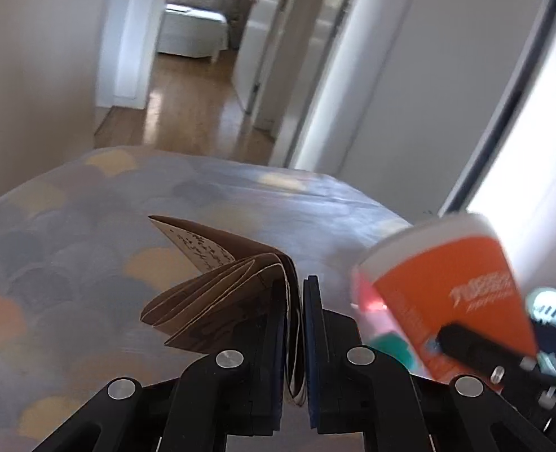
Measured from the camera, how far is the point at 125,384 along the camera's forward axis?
0.066 meters

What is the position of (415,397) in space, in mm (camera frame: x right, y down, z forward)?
(27, 35, 60)

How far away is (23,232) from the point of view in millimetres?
239

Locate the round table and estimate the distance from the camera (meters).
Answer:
(14, 293), 0.199 meters

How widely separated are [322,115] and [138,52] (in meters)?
1.502

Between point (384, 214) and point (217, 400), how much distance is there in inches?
14.81

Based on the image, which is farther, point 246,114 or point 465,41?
point 246,114

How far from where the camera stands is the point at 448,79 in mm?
763

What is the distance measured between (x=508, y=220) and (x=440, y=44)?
523mm

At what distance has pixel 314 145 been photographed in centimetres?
121.8

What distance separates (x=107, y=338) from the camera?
0.675 ft

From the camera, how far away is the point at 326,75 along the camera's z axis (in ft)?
3.443

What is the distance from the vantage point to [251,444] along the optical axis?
0.596ft

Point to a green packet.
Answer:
[401,347]

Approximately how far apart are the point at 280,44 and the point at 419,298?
216.1 cm

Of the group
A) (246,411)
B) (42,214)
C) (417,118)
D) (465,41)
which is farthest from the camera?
(417,118)

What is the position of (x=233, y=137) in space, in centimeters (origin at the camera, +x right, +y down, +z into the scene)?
(-30.0, -58.2, 223.4)

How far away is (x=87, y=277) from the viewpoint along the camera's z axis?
234 millimetres

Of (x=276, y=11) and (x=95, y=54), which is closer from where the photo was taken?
(x=95, y=54)
